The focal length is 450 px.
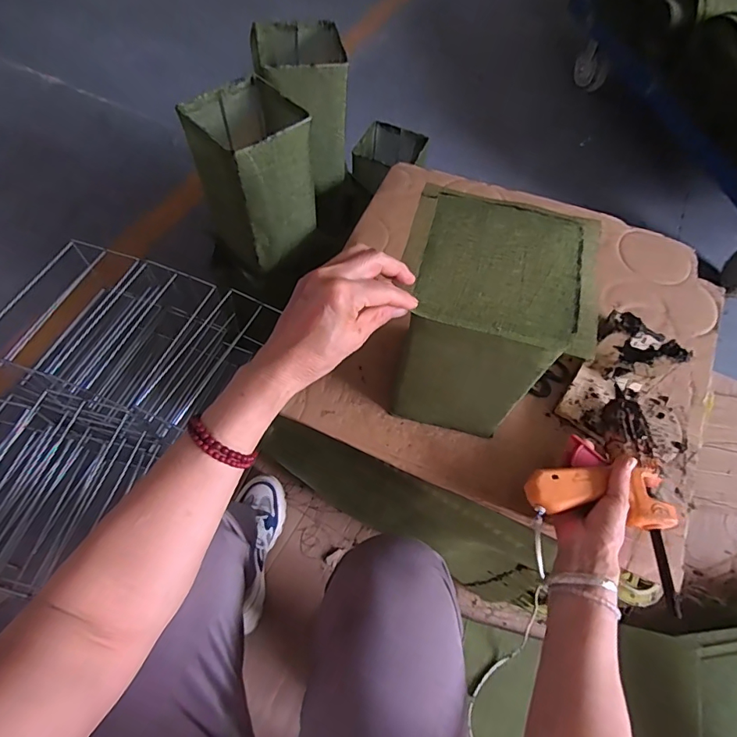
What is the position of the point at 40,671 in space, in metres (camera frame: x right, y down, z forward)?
(-0.184, 0.170, 0.255)

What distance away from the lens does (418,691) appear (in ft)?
1.189

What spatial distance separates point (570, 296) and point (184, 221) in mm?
1179

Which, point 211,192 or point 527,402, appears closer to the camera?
point 527,402

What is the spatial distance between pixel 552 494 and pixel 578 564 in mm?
71

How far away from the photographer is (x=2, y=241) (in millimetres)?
1127

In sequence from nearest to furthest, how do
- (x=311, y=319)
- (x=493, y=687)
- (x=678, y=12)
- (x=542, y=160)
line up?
(x=311, y=319) → (x=493, y=687) → (x=678, y=12) → (x=542, y=160)

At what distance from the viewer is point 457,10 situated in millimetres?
1520

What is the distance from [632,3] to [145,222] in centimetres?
154.9

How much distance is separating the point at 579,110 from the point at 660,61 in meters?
0.398

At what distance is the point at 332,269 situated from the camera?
338mm

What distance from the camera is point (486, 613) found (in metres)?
0.793

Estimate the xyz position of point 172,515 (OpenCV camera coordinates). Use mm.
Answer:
(-136, 102, 315)

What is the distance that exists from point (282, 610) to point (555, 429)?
55.5cm

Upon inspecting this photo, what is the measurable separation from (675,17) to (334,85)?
1030 mm

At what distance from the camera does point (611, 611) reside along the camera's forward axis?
42.5 cm

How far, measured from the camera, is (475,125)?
148.2 cm

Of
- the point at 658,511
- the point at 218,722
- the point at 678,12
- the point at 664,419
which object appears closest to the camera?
the point at 218,722

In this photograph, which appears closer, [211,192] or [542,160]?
[211,192]

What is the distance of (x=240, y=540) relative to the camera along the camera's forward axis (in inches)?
17.35

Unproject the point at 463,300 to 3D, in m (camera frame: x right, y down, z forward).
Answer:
(0.082, -0.059, 0.390)

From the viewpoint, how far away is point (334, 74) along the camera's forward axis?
739mm

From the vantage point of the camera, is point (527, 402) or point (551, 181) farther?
point (551, 181)
